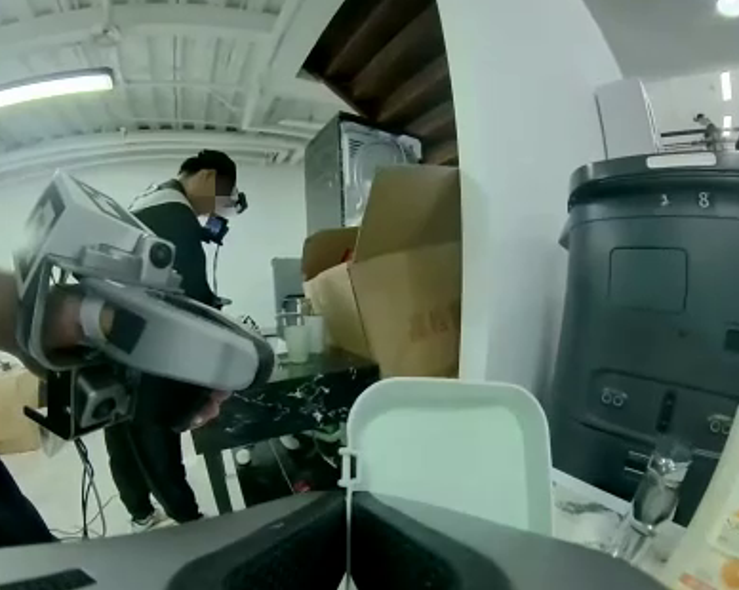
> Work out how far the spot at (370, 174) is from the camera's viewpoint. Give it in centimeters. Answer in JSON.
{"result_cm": 155.5}
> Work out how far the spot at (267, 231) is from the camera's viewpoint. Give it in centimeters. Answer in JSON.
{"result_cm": 299.3}
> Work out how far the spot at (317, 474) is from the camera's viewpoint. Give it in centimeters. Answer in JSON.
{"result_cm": 93.2}
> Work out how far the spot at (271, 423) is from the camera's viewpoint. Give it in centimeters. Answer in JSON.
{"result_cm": 61.6}
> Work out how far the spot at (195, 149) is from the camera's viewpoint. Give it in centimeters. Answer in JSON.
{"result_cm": 255.1}
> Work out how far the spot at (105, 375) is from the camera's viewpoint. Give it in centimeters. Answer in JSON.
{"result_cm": 13.6}
